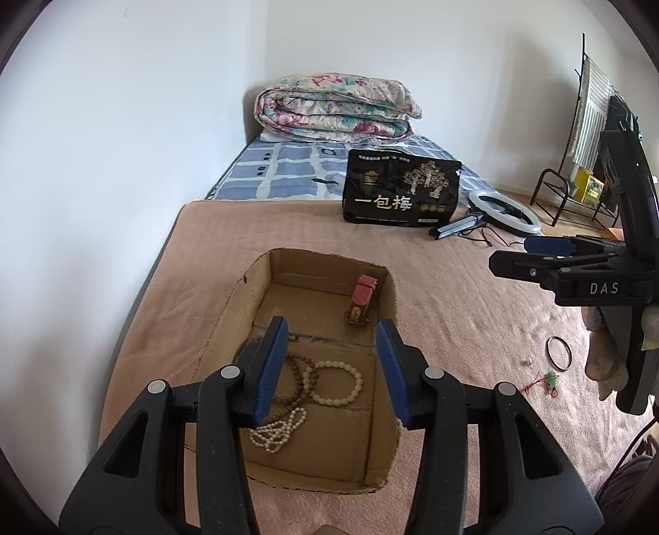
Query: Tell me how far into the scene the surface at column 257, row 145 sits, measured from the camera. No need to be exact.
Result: 100 cm
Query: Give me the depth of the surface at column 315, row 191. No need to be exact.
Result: 63 cm
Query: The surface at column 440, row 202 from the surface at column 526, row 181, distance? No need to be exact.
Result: 208 cm
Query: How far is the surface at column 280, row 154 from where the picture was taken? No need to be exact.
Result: 88 cm
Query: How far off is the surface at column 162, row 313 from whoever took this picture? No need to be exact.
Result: 30 cm
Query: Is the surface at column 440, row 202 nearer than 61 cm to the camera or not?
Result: yes
